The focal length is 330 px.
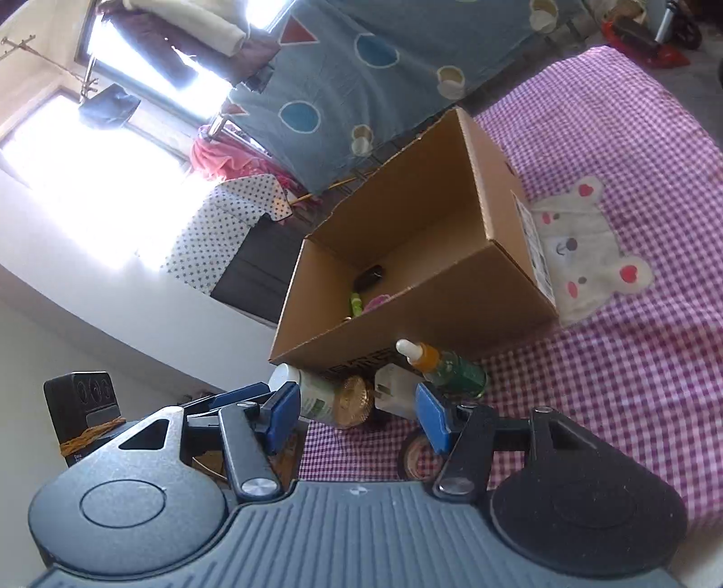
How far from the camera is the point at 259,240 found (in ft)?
4.339

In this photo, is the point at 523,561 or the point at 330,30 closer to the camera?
the point at 523,561

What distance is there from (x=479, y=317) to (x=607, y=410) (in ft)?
0.409

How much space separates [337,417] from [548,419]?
0.299 meters

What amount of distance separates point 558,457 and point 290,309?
400 mm

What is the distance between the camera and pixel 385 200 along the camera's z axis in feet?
1.394

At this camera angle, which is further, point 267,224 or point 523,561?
point 267,224

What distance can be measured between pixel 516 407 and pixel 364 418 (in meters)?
0.156

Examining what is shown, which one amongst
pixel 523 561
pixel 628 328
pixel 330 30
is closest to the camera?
pixel 523 561

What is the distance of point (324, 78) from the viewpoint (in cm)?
130.8

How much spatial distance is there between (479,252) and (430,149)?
208 mm

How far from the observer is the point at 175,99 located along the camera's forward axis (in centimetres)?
168.4

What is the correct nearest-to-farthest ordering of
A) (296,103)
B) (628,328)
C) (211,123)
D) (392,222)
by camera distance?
(628,328), (392,222), (296,103), (211,123)

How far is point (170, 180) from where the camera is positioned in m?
1.791

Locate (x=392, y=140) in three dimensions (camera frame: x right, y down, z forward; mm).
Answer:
(170, -860, 1579)

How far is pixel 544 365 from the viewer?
0.236m

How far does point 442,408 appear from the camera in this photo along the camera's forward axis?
0.097m

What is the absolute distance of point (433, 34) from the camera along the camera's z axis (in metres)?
1.037

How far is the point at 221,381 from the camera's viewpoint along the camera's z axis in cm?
100.3

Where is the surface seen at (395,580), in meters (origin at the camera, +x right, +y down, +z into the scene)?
(0.005, 0.037, 0.035)

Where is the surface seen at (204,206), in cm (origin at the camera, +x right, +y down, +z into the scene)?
(-61.3, -40.7, 120.3)

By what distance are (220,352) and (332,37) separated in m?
1.367
